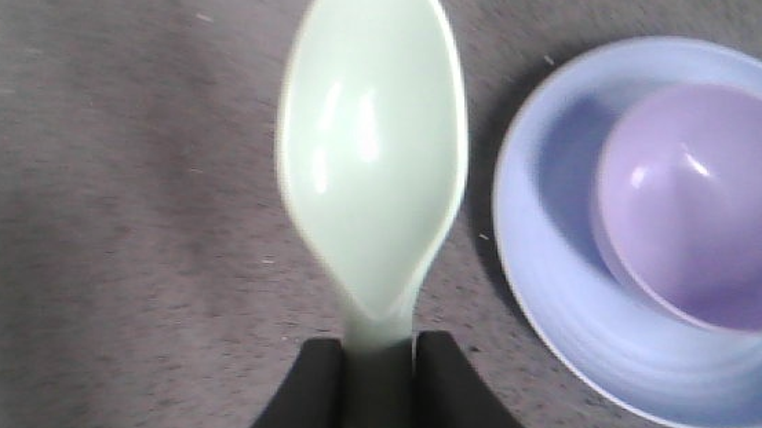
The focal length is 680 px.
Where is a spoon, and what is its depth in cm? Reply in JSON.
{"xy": [372, 108], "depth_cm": 12.9}
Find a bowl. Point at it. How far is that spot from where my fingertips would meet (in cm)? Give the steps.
Where the fingertips would meet: at (374, 380), depth ≈ 12.0 cm
Bowl: at (713, 190), depth ≈ 38.9 cm
Ahead = object depth - fingertip depth = 38.9 - 12.0 = 26.9 cm
Right of the fingertips ≈ 19.2 cm
Down from the fingertips ≈ -4.1 cm
Straight-line distance = √(ahead² + right² + down²) = √(26.9² + 19.2² + (-4.1)²) = 33.3 cm
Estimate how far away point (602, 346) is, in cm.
35.8
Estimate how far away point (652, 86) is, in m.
0.401
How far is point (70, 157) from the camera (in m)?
0.383
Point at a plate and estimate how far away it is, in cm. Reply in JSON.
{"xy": [697, 380], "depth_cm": 36.0}
